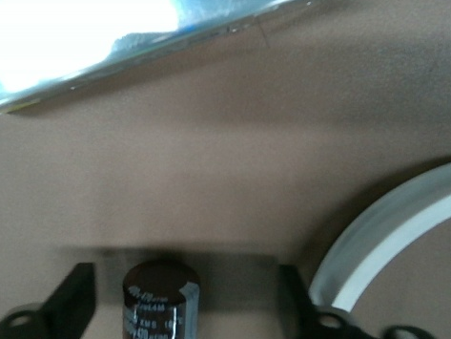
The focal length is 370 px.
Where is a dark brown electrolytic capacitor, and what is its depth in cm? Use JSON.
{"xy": [160, 317], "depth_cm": 13.2}
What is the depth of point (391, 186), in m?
0.145
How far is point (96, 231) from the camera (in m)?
0.156
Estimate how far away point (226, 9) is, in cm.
9.6
